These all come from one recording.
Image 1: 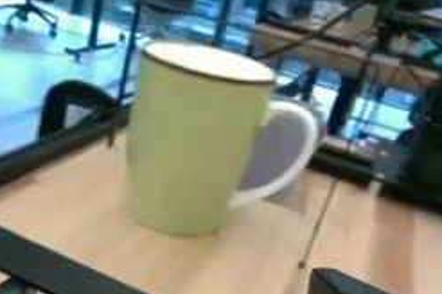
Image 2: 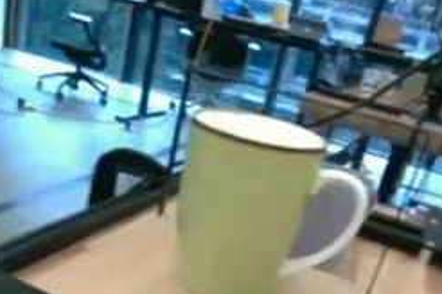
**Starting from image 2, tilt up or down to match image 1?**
Down.

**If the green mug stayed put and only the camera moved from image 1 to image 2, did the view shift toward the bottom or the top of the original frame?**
The top.

